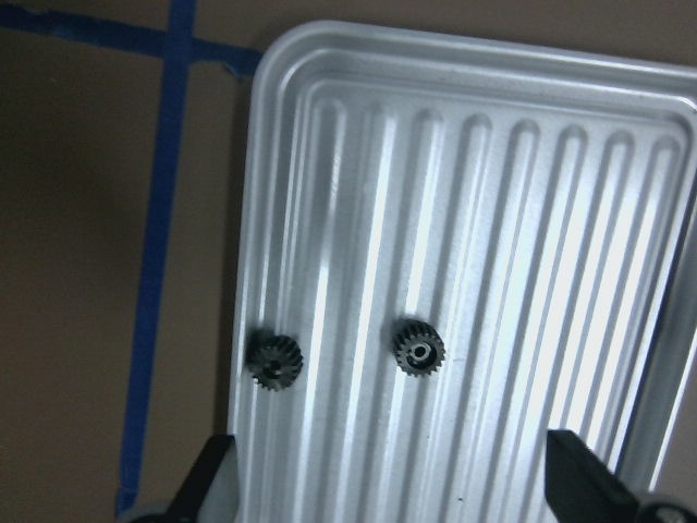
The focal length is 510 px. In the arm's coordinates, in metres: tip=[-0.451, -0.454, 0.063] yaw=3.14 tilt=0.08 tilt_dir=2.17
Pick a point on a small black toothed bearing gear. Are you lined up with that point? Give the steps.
Small black toothed bearing gear: at (419, 349)
Going straight down, the gripper lands at: (370, 363)
Gap right in the image ≈ 0.022 m
Gap up in the image ≈ 0.008 m
Image right, in the arm's axes = (cos(yaw), sin(yaw)) = (cos(3.14), sin(3.14)) = (-1.000, 0.002)
Image up, in the arm's axes = (-sin(yaw), cos(yaw)) = (-0.002, -1.000)
Move = gap right × image right + gap up × image up = 0.022 × (-1.000, 0.002) + 0.008 × (-0.002, -1.000) = (-0.022, -0.008) m
Target = tip + move = (-0.451, -0.454) + (-0.022, -0.008) = (-0.473, -0.462) m
Length of the move = √((-0.022)² + (-0.008)²) = 0.023 m
Lined up (within 0.02 m)? 0.023 ≥ 0.02, so no
